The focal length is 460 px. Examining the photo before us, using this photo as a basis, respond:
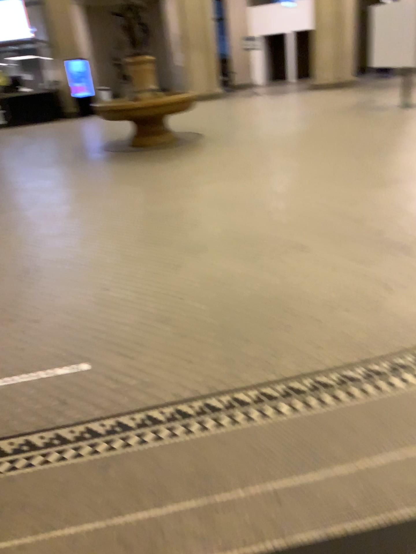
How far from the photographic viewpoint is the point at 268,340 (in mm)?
2344

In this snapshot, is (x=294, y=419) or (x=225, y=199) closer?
(x=294, y=419)

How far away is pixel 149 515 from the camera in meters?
1.49

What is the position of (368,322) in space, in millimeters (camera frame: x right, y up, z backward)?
(850, -272, -2402)

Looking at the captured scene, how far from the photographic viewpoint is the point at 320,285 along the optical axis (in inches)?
110

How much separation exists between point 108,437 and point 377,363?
1.20 m

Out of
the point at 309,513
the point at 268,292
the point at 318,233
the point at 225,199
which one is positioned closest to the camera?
the point at 309,513

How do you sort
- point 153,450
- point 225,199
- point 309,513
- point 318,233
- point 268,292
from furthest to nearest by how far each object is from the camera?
point 225,199, point 318,233, point 268,292, point 153,450, point 309,513

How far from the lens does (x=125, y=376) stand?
7.17 ft

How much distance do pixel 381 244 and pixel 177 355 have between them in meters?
1.84

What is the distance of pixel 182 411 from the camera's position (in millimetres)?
1915

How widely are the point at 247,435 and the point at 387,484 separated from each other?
20.4 inches

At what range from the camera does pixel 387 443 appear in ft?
5.45

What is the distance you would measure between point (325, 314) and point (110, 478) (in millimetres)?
1415

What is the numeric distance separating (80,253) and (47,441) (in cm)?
213

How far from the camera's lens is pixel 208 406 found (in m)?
1.92

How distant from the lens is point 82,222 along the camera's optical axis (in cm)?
448

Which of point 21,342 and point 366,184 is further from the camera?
point 366,184

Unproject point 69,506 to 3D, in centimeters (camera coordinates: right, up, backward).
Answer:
(-47, -80, -155)

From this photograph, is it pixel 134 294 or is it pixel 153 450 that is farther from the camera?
pixel 134 294

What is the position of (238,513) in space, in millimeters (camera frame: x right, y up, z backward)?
(101, -778, -1465)

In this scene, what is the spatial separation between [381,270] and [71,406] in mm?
2037

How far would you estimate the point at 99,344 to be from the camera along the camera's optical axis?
2473 mm
